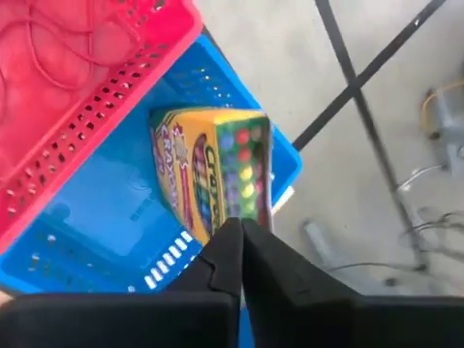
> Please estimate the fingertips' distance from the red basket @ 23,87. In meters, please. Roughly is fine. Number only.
0.15
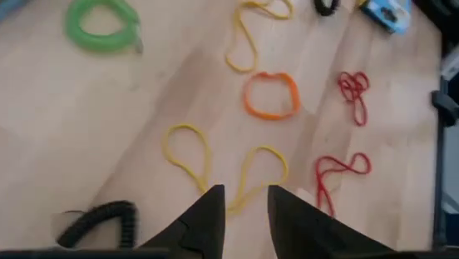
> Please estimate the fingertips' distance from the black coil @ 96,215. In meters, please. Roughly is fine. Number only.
0.10
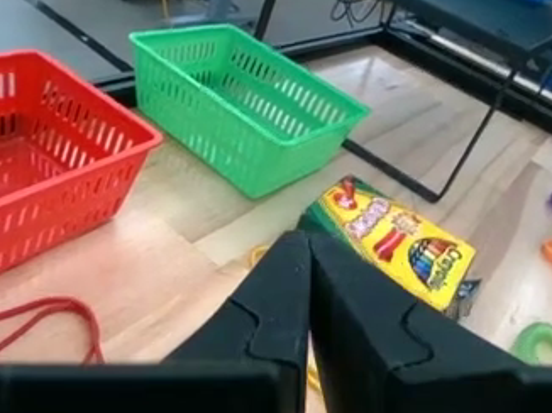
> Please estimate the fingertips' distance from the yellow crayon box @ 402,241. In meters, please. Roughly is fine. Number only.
0.24
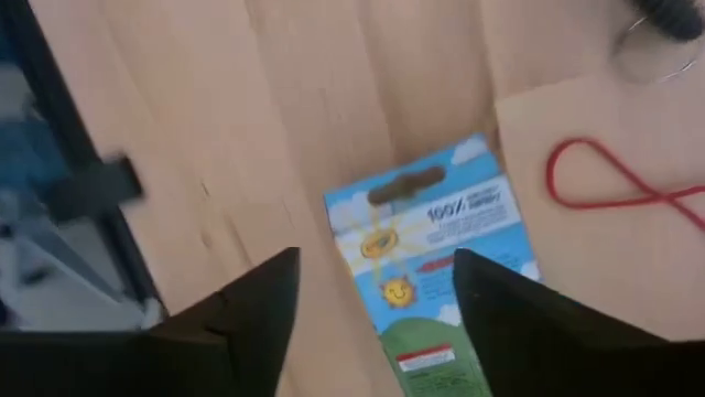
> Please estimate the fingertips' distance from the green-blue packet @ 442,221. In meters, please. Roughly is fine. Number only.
0.04
